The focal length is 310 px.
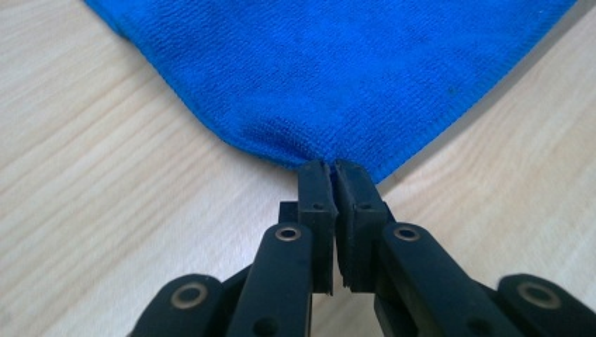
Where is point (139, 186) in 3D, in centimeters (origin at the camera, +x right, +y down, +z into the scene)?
(-6.9, 0.8, 13.3)

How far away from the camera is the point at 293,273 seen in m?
0.059

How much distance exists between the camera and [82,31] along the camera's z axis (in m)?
0.169

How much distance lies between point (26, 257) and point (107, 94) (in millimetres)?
80

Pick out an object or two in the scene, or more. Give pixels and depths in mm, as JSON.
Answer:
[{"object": "blue cloth", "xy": [338, 69], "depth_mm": 141}]

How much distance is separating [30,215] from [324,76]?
141 mm

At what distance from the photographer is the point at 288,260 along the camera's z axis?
6.3cm

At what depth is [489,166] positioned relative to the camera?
130mm

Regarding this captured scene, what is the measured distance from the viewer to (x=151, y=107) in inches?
5.83

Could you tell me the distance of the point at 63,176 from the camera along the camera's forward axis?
0.136 metres

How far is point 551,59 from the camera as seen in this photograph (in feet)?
0.491

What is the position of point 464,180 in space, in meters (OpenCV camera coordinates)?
(0.070, 0.005, 0.128)

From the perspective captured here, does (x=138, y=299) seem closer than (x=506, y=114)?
Yes

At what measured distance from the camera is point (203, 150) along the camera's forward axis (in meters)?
0.138

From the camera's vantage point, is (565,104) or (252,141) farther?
(565,104)

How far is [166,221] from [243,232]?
0.108ft

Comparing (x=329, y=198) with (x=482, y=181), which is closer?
(x=329, y=198)

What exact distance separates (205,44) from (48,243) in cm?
11.0
